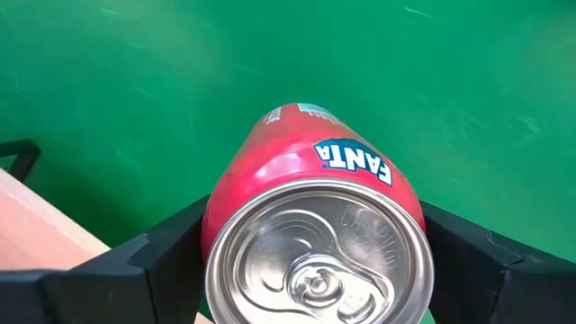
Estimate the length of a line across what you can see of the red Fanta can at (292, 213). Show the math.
Real size ~ 5.7 cm
Edge pixels: (204, 213), (422, 213)
Apparent size = 422 - 204 = 218 px
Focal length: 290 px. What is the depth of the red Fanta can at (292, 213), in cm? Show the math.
Distance from the camera = focal length * real size / apparent size = 290 * 5.7 / 218 = 7.6 cm
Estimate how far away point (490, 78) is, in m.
0.16
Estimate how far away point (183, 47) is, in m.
0.17
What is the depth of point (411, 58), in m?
0.17
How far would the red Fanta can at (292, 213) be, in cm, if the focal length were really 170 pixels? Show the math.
Distance from the camera = focal length * real size / apparent size = 170 * 5.7 / 218 = 4.4 cm
